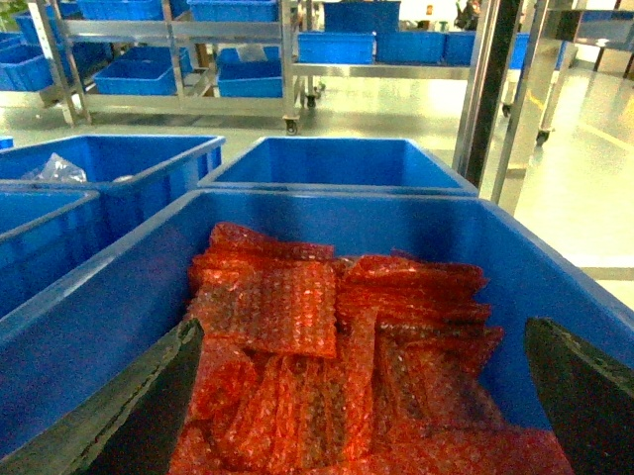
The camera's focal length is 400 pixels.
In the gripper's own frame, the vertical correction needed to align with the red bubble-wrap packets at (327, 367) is 0.161m down.
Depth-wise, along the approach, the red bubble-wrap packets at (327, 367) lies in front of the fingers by 0.138m.
